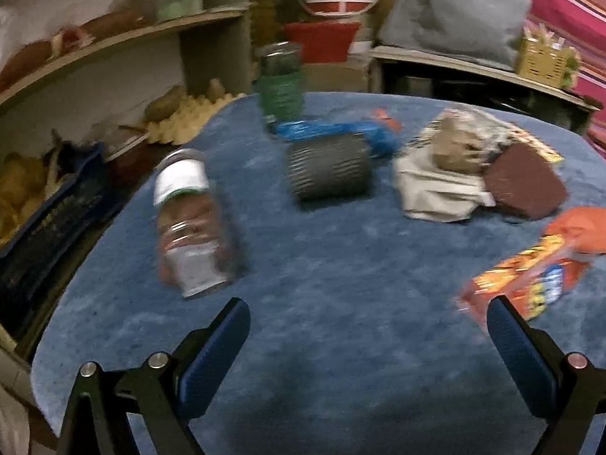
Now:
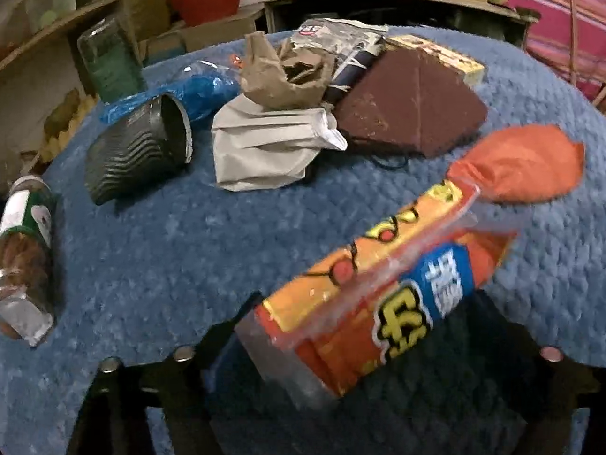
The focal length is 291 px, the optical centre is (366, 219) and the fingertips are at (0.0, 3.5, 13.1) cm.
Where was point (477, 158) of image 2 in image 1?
[561, 224]
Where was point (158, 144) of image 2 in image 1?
[362, 170]
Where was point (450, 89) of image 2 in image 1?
[548, 176]
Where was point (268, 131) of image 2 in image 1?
[444, 184]
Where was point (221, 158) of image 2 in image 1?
[414, 193]
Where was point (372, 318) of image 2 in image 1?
[528, 292]
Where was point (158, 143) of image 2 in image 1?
[362, 169]
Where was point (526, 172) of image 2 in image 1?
[588, 235]
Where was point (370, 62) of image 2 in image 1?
[503, 149]
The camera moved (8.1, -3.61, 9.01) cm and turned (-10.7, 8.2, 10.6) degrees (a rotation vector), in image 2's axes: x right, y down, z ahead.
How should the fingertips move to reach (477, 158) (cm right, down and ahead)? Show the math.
Same point in image 1: (561, 224)
Lens distortion: too large to triangulate
Depth ~ 16.5 cm
Right of the camera ~ 6.7 cm
Down from the camera ~ -3.7 cm
From the fingertips = (right, down, depth) - fingertips = (6.7, -3.7, 16.5) - (0.0, 3.5, 13.1) = (6.7, -7.2, 3.4) cm
Between the fingers? no
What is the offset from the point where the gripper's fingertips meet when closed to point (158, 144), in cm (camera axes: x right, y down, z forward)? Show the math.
Same point in image 1: (362, 170)
Lens distortion: too large to triangulate
Depth ~ 14.3 cm
Right of the camera ~ -13.0 cm
Down from the camera ~ -4.7 cm
From the fingertips = (right, down, depth) - fingertips = (-13.0, -4.7, 14.3) - (0.0, 3.5, 13.1) = (-13.0, -8.2, 1.2) cm
Between the fingers? no
